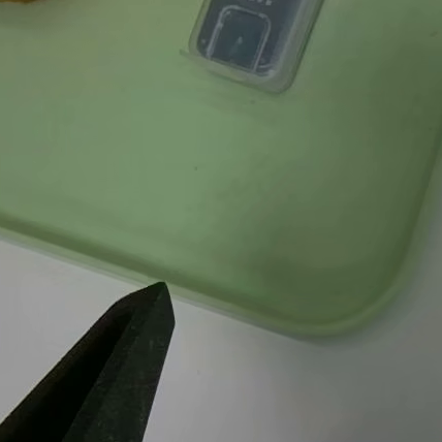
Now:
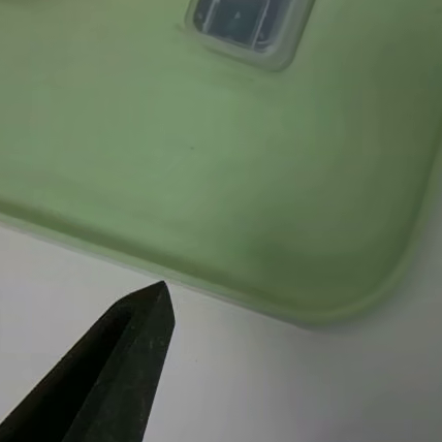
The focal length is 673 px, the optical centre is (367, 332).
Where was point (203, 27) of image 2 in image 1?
[207, 52]
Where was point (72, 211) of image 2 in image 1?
[78, 226]
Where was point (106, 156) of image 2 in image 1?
[112, 173]
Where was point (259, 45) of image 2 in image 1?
[261, 69]
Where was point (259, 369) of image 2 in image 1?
[260, 379]
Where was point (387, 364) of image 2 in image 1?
[384, 374]
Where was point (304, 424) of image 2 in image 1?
[303, 434]
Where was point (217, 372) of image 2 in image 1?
[218, 383]
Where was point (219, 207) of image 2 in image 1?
[221, 222]
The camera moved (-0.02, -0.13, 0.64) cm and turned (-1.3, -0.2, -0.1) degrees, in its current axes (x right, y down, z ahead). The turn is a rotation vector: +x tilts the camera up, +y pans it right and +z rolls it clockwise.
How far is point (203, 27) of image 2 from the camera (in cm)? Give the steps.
In image 1: (207, 52)
Lens distortion: small
With the camera's turn undone = (207, 52) rotated by (1.3, 0.2, 0.1) degrees = (208, 34)
Shift in y = 34 - 27 = 7 px, too small to triangulate
Estimated depth: about 21.7 cm
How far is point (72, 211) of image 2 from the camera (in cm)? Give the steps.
In image 1: (78, 226)
Lens distortion: small
With the camera's turn undone = (78, 226) rotated by (1.3, 0.2, 0.1) degrees = (80, 210)
Shift in x = 80 - 72 = 8 px, too small to triangulate
Estimated depth: about 24.2 cm
